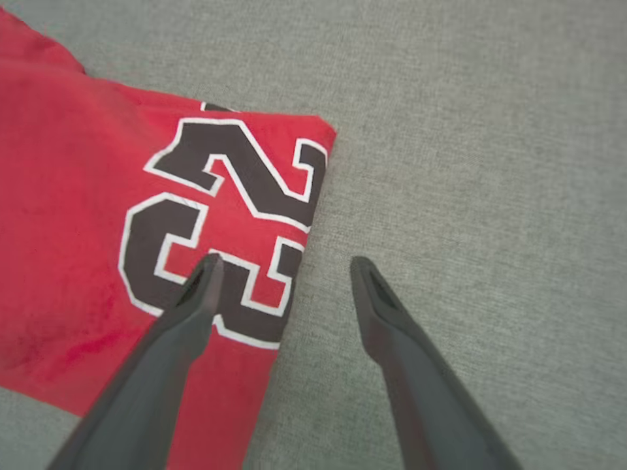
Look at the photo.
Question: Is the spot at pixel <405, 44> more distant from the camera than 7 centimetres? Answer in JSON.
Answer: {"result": true}

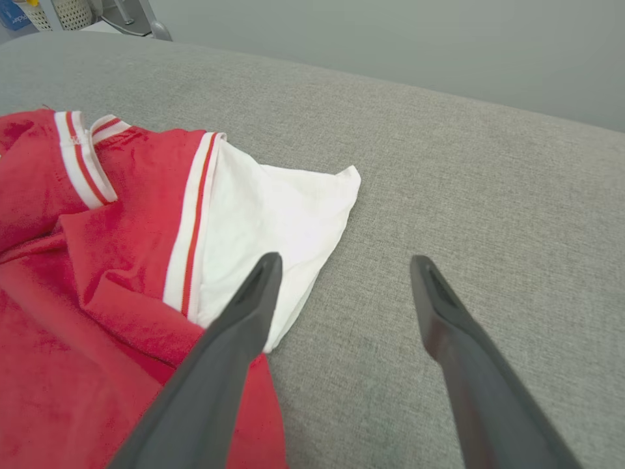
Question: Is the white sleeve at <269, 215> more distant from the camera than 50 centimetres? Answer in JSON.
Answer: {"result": false}

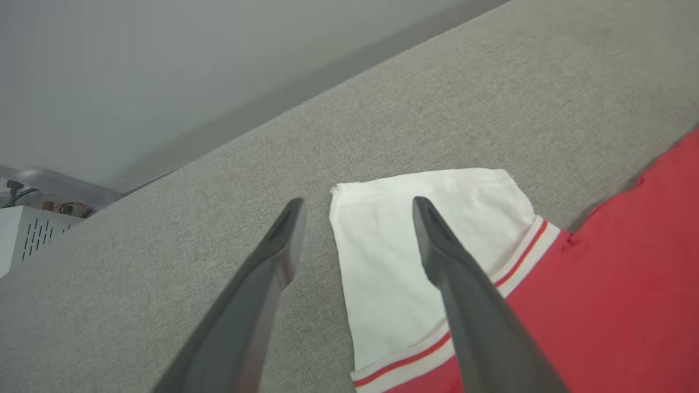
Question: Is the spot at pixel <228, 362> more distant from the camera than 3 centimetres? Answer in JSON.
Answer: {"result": true}

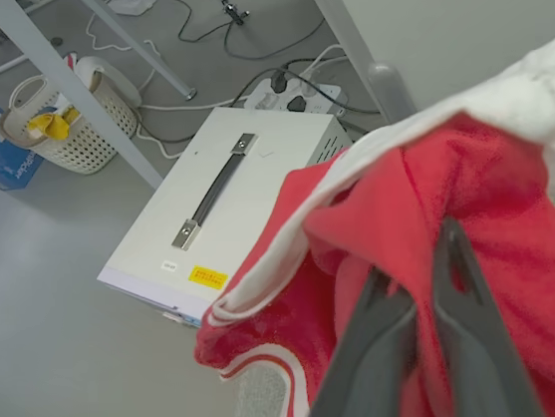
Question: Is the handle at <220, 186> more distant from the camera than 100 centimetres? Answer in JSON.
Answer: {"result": false}

